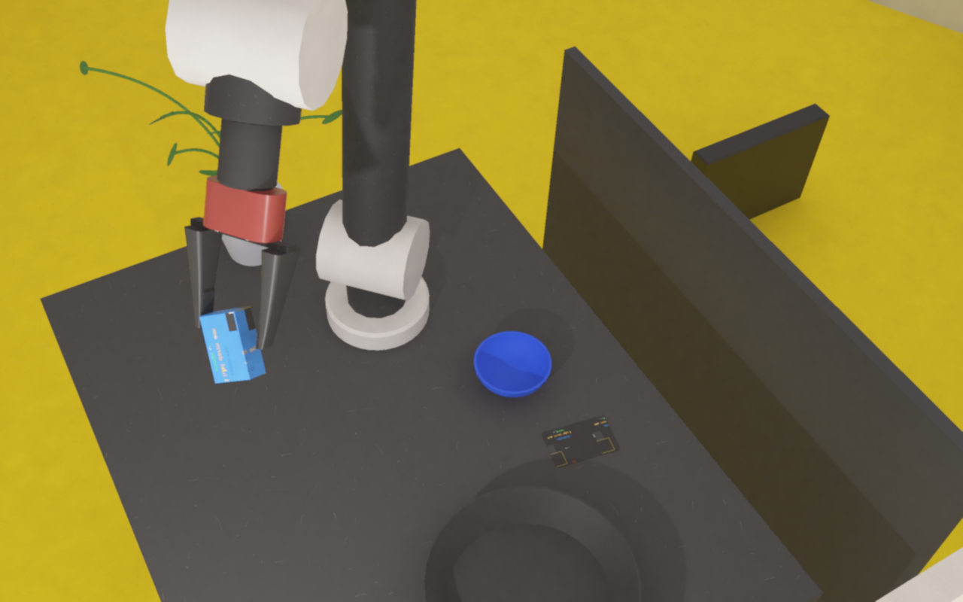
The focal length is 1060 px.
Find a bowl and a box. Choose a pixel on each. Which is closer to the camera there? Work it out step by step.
Bowl: at (512, 363), depth ≈ 139.4 cm
Box: at (232, 345), depth ≈ 95.2 cm
Compare the depths: 95.2 < 139.4
Closer: box
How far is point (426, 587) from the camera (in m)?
1.148
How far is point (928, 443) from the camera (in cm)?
124.3
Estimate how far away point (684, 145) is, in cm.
280.6
